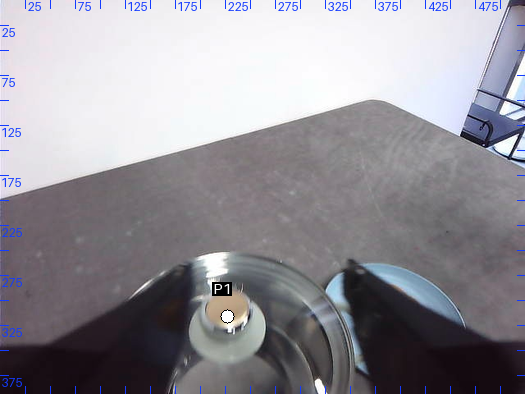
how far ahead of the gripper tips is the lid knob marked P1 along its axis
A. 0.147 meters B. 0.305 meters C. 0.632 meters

A

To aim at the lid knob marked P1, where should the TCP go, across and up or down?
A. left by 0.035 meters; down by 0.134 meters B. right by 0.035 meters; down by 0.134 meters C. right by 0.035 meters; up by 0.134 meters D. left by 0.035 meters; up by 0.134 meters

A

